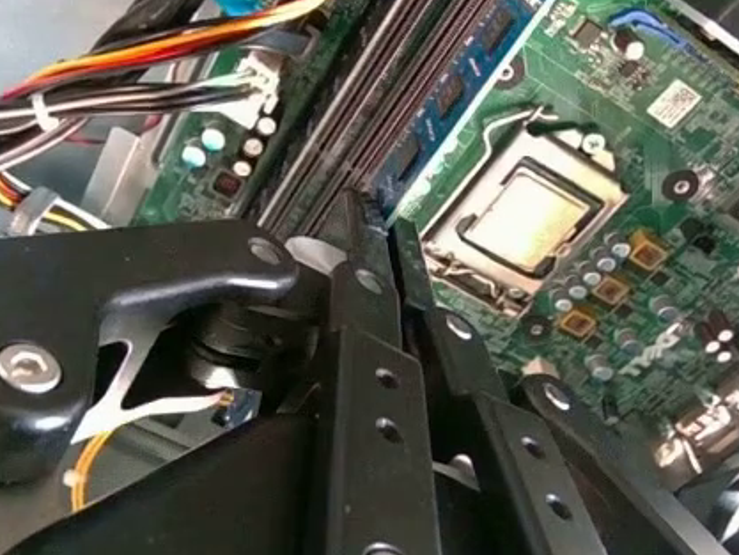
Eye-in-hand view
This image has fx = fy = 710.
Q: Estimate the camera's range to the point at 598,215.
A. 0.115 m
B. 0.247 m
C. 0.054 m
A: B
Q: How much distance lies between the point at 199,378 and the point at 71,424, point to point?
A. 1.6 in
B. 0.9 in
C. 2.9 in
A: A
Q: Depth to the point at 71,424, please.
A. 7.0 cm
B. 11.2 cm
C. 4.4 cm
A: A
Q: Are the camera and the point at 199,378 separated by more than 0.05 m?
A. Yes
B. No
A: A
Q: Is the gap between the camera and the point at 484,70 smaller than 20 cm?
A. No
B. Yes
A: B
